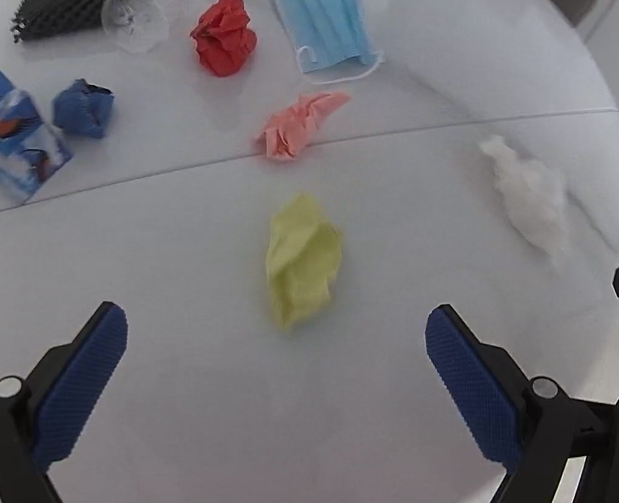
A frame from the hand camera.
Q1. What's the distance to the surface at (8, 194) from the camera position? Round it.
A1. 18 centimetres

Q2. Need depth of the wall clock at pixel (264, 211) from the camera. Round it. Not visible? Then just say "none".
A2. none

Q3. the depth at the surface at (90, 308)? Round it.
A3. 17 centimetres

Q4. Quick one: depth of the round worktop at pixel (160, 422)? Round it. Not visible? Then just say "none".
A4. 16 centimetres

